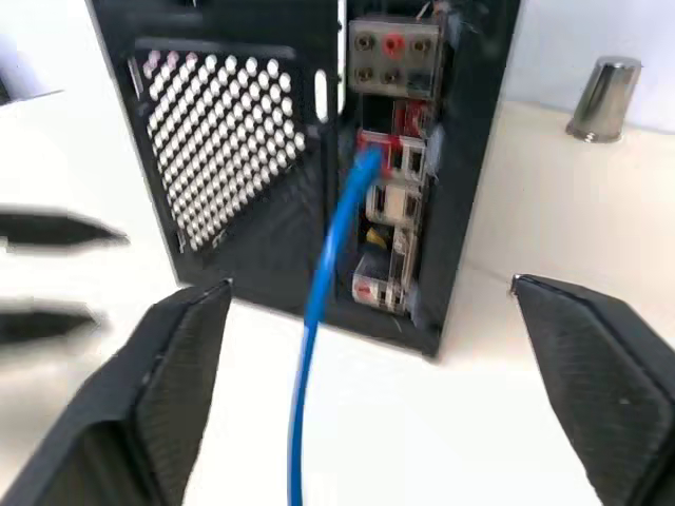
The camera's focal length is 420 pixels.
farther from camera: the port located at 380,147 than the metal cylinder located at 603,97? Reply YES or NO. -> NO.
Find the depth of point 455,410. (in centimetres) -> 21.7 cm.
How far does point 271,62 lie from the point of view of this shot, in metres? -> 0.181 m.
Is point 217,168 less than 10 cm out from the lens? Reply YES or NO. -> NO.
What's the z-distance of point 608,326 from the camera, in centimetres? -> 7.0 cm.
